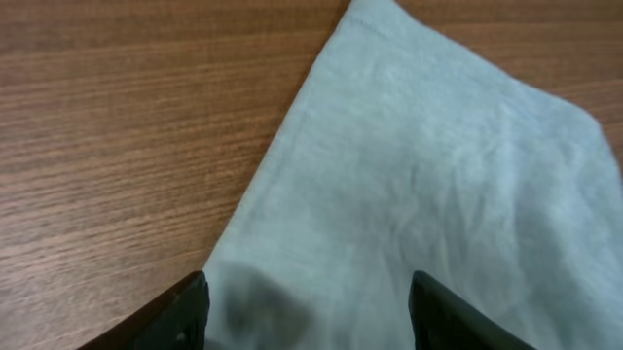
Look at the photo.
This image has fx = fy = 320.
How far sideways, vertically and forward or back is the cloth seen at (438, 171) from the tool tip? No need to be exact. Right 61 mm; up 8 mm; forward 66 mm.
